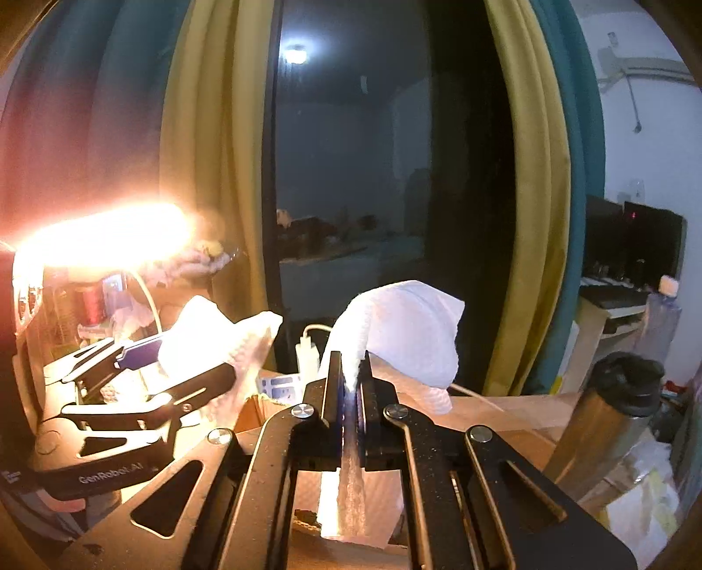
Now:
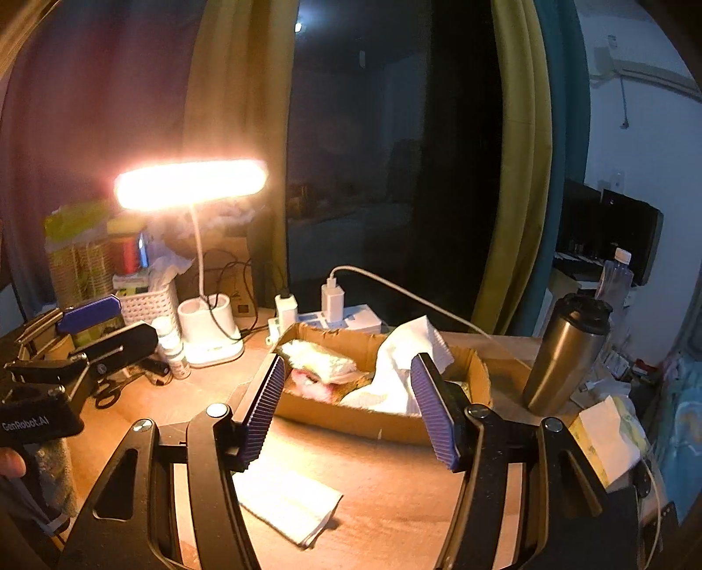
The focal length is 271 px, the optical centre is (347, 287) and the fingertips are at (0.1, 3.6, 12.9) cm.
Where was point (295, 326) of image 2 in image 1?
[253, 399]
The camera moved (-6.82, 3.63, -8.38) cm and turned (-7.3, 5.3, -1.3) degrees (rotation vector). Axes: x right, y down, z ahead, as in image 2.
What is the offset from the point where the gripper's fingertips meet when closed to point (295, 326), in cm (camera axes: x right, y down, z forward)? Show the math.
In image 1: (253, 399)
Lens distortion: too large to triangulate
Depth ~ 38.1 cm
Right of the camera ~ -7.4 cm
Down from the camera ~ 5.7 cm
Offset = (right, down, depth) - fingertips = (-7.4, 5.7, 38.1) - (0.1, 3.6, 12.9) = (-7.5, 2.1, 25.2) cm
Would the fingertips close on that exact spot? no
